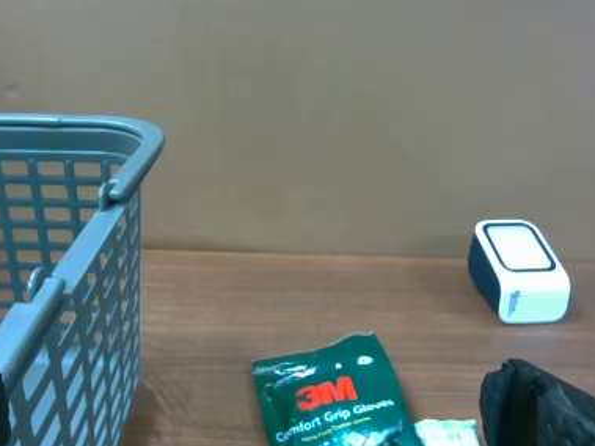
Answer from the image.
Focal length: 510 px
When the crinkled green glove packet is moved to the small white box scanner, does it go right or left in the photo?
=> right
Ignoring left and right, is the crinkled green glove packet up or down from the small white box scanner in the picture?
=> down
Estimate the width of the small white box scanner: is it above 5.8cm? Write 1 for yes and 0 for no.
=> 1
